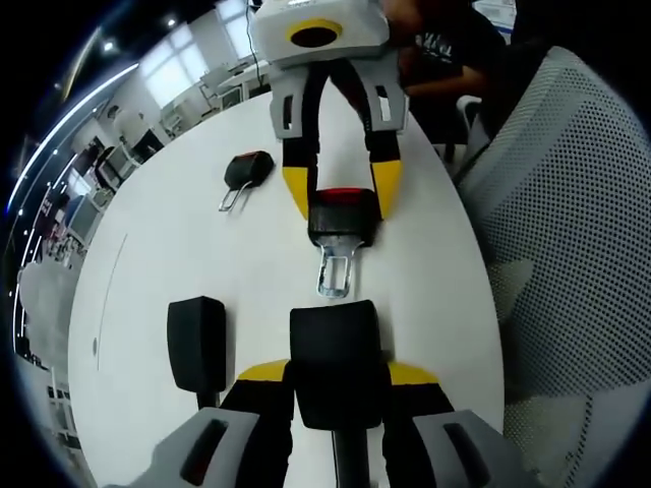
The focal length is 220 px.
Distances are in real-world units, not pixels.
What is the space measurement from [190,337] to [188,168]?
0.333 m

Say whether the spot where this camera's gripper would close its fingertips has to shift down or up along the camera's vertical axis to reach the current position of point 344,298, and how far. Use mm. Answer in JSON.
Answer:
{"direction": "up", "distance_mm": 32}

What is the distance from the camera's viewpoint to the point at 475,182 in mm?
157

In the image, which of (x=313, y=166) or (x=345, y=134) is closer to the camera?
(x=313, y=166)

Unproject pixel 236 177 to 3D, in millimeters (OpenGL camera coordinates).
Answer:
(-114, 95, -218)

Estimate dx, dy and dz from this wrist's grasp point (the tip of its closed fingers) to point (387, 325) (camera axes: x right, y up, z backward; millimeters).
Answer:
(30, 16, -16)

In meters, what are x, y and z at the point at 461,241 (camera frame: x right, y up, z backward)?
(0.097, 0.014, -0.146)

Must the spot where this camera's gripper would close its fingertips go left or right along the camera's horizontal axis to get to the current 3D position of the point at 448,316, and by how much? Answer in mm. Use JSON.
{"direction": "right", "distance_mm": 71}

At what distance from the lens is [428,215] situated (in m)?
0.161

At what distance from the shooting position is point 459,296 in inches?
5.06

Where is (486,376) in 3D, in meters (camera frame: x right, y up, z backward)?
(0.099, -0.077, -0.099)

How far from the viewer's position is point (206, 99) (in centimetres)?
247.8

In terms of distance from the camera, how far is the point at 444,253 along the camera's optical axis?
0.474 ft

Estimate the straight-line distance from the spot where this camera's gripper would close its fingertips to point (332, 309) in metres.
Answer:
0.031

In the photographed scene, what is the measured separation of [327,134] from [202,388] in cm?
29.9

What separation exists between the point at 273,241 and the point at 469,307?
16.2cm

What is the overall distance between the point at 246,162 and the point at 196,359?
20.8cm

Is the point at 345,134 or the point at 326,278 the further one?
the point at 345,134

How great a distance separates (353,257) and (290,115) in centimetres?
12.3

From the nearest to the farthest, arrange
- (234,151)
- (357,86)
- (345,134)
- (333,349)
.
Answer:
1. (333,349)
2. (357,86)
3. (345,134)
4. (234,151)

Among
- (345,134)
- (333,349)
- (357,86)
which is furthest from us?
(345,134)

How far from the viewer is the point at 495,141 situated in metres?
0.122

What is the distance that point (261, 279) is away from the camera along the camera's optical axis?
6.48 inches

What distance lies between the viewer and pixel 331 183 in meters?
0.198

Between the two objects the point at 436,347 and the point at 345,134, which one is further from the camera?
the point at 345,134

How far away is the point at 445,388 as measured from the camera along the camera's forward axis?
104mm

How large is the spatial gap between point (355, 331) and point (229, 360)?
0.343 feet
